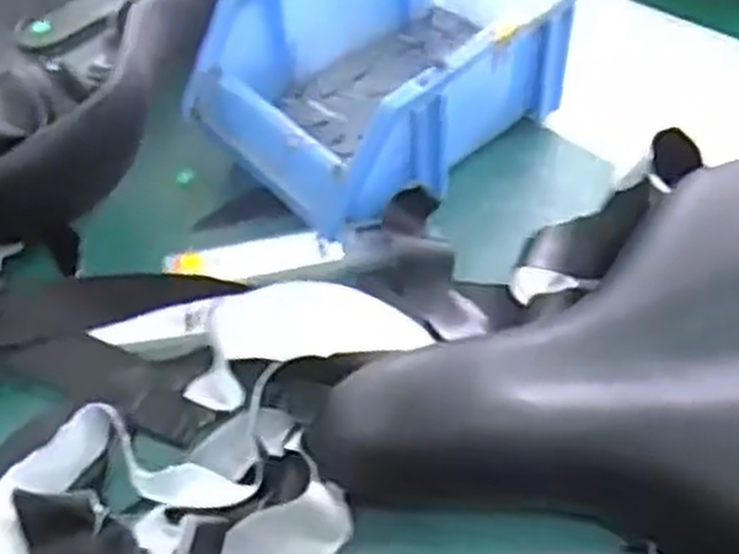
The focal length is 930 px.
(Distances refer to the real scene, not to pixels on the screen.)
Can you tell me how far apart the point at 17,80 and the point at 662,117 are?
1.060 feet

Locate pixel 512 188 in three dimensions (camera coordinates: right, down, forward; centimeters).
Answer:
(7.2, -4.4, 46.4)

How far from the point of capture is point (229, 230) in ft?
1.46

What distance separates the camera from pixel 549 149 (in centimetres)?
47.7

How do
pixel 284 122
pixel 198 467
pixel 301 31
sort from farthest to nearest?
pixel 301 31, pixel 284 122, pixel 198 467

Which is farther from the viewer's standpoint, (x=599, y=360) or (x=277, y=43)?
(x=277, y=43)

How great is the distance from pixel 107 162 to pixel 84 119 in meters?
0.04

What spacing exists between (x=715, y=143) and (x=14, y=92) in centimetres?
34.3

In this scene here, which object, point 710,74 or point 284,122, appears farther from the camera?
point 710,74

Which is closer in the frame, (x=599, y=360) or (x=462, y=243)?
(x=599, y=360)

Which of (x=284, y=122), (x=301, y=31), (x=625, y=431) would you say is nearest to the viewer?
(x=625, y=431)

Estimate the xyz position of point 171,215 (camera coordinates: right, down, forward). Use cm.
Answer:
(-10.4, -3.3, 49.4)

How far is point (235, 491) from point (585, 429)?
0.446 feet

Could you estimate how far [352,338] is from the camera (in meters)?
0.37

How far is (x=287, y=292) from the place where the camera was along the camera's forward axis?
1.214 ft

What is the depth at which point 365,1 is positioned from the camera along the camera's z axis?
0.51 metres

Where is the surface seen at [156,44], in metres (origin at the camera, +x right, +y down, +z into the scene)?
(-0.104, -0.114, 0.457)

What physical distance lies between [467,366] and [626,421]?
0.190ft

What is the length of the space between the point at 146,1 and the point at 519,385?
267 mm

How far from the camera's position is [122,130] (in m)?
0.44

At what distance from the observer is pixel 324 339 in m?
0.37

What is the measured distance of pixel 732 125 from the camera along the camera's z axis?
0.49 metres

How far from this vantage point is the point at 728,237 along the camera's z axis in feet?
1.15
